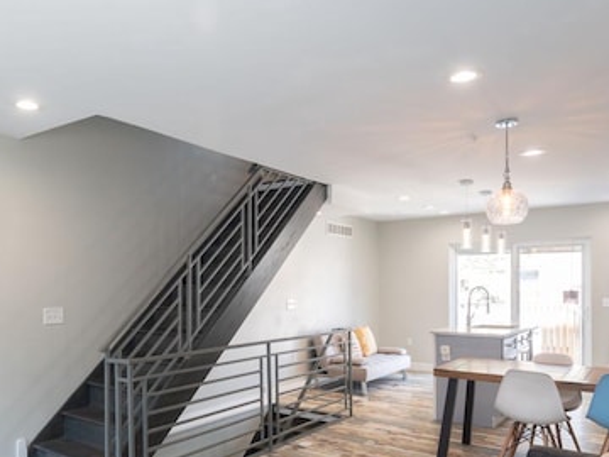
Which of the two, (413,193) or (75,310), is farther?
(413,193)

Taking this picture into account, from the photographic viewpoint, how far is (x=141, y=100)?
312 centimetres

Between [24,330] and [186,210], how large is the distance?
2.24 m

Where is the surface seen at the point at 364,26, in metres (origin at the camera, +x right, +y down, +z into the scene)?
(0.24, -0.86, 2.45)

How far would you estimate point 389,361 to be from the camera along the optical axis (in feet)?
24.6

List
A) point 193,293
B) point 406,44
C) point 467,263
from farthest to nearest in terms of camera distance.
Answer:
1. point 467,263
2. point 193,293
3. point 406,44

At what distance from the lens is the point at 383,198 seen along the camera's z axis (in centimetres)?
716

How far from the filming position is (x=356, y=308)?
888 cm

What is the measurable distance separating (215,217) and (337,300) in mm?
3088

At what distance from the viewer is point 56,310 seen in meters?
3.92

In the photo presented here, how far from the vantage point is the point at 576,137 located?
4.48 m

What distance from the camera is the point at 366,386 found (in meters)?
7.11

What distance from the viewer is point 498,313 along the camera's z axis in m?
8.80

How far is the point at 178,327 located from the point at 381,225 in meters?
5.80

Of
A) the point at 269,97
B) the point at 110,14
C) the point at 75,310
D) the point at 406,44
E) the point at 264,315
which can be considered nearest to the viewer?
the point at 110,14

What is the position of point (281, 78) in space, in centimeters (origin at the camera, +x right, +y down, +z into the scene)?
(-14, -80, 298)

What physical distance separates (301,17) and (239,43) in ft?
1.10

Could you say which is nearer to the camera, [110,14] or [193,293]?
[110,14]

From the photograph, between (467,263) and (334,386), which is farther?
(467,263)

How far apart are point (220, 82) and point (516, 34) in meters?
1.42

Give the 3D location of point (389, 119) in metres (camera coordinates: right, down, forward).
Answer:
(0.55, -0.72, 3.79)

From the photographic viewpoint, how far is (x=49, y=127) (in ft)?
11.5

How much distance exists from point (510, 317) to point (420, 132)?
5.40 meters
